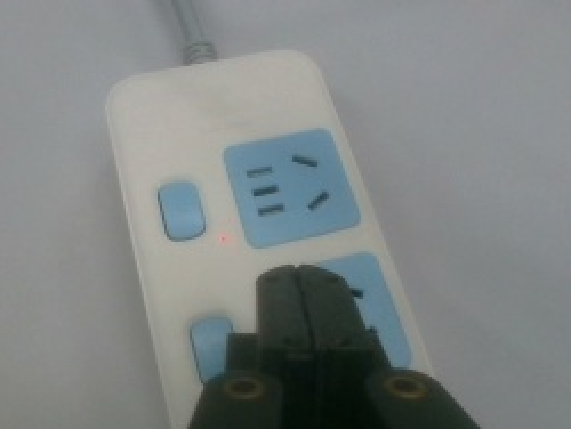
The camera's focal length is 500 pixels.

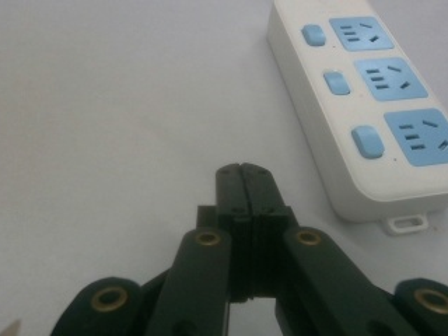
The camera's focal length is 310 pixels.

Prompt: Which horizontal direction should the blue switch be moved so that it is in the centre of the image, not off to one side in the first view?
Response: Right.

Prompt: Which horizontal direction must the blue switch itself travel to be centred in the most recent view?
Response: Left.

